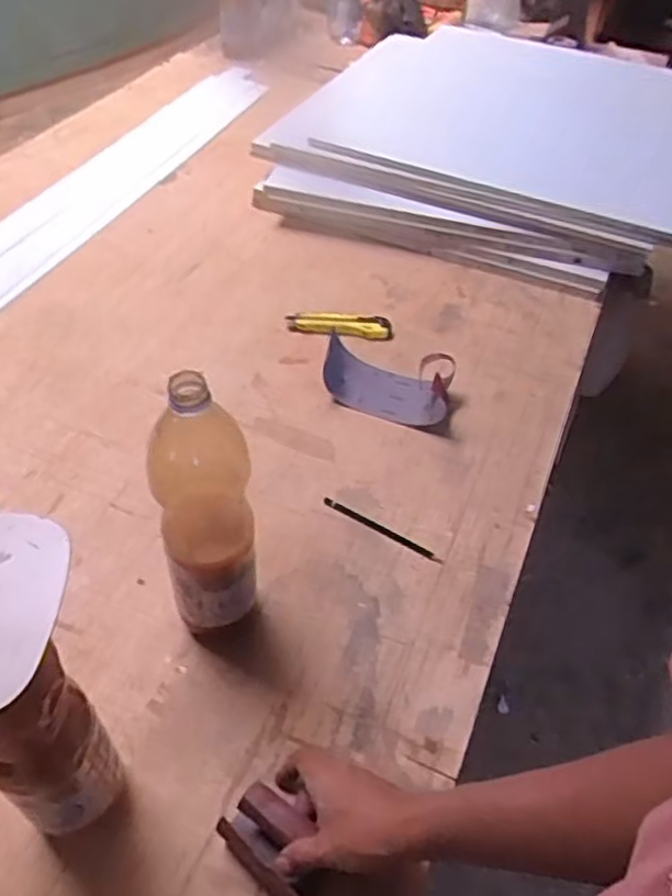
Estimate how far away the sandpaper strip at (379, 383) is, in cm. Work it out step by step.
Opposite edges: (322, 372), (448, 394)
Actual size across the view ≈ 18.1 cm
Size in pixels = sqrt((448 - 322)^2 + (394 - 372)^2) = 128 px
Focal length ≈ 710 px
Distance = focal length * actual size / size in pixels = 710 * 18.1 / 128 = 100.4 cm
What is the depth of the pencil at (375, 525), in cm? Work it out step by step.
Opposite edges: (323, 499), (440, 561)
Actual size across the view ≈ 16.1 cm
Size in pixels = sqrt((440 - 323)^2 + (561 - 499)^2) = 132 px
Distance = focal length * actual size / size in pixels = 710 * 16.1 / 132 = 86.6 cm
